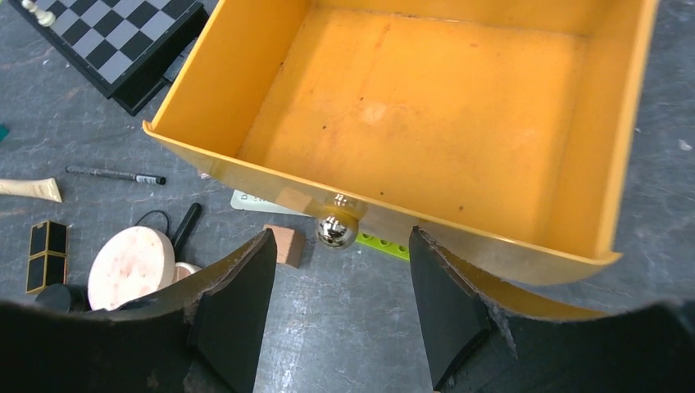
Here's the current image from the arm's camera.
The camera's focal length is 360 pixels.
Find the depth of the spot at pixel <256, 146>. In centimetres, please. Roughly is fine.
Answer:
~25 cm
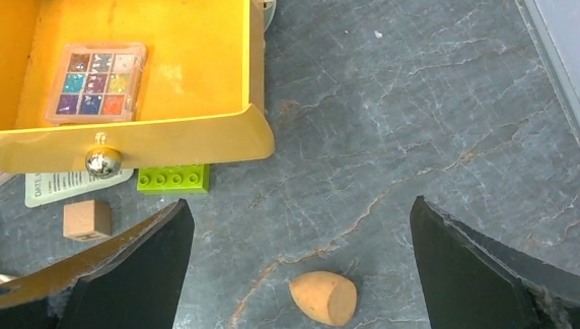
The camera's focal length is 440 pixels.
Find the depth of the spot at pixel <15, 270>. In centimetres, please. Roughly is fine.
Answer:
~42 cm
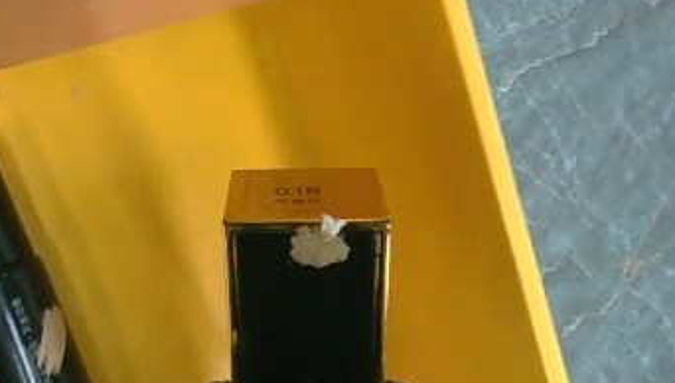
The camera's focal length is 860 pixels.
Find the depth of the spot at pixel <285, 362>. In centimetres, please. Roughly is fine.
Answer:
~12 cm
